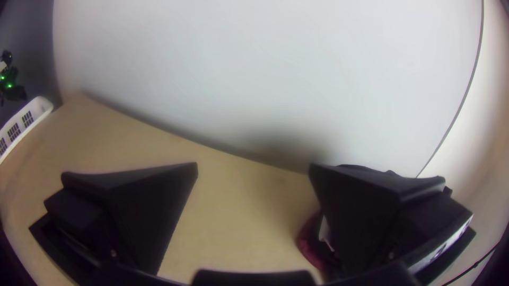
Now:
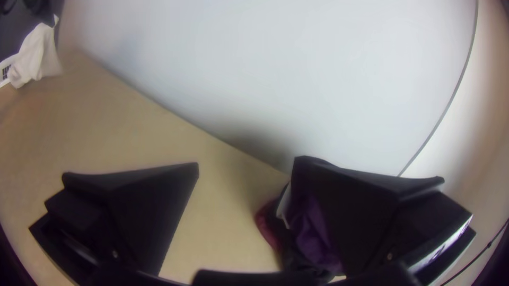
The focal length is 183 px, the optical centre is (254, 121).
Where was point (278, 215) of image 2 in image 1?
[321, 238]
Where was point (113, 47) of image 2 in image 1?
[111, 79]
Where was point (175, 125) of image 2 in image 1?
[193, 152]
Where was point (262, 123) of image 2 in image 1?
[287, 127]
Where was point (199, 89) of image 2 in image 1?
[211, 104]
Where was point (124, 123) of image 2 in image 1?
[138, 163]
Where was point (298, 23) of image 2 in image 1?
[304, 8]
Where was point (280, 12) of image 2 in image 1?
[280, 0]
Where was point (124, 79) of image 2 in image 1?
[131, 108]
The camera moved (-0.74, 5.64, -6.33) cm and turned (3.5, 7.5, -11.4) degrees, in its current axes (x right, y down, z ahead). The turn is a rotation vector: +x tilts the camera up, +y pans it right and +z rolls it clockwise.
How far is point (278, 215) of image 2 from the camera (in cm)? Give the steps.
Match in image 1: (321, 238)
Lens distortion: too large to triangulate
Depth by eye ≈ 31.4 cm
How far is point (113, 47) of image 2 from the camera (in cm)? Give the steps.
Match in image 1: (111, 79)
Lens distortion: too large to triangulate
Depth by eye ≈ 58.0 cm
